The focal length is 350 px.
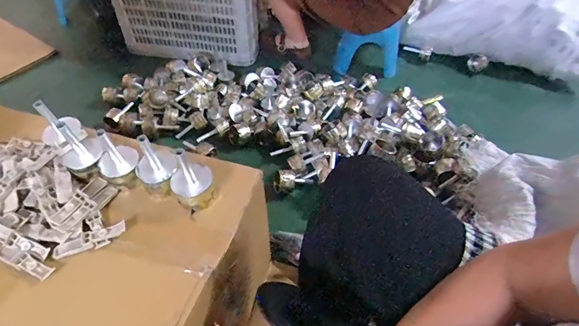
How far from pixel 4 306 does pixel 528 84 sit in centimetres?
161.2

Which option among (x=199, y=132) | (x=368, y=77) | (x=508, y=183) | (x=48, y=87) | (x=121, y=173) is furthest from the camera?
(x=48, y=87)

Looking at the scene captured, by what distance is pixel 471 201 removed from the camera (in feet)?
2.584

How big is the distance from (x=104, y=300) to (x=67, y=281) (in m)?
0.057

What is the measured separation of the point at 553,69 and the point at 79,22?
1871 mm

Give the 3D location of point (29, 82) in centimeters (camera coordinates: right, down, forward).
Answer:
(-119.8, -37.3, 163.1)

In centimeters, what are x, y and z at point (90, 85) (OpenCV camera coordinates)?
(-95.5, -37.1, 169.5)

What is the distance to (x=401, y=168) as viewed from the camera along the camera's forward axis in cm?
90.2

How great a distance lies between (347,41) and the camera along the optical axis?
1.308 meters

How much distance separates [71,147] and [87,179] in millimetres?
57

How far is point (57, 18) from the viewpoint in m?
1.559

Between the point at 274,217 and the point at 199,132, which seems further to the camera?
the point at 199,132

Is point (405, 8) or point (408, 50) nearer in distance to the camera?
point (405, 8)

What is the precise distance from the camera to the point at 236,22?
130.7 centimetres

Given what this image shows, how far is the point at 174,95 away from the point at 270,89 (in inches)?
12.78

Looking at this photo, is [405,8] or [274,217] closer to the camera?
[274,217]

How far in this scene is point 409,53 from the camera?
1.427 m

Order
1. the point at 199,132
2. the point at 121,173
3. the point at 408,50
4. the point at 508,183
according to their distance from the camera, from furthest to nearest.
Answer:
1. the point at 408,50
2. the point at 199,132
3. the point at 508,183
4. the point at 121,173

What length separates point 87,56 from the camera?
1.601 m

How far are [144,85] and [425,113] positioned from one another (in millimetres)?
954

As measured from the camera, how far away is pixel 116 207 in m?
0.557

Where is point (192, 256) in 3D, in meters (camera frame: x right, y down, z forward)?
(-0.134, 0.130, 0.491)

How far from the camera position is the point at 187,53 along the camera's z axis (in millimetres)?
1437
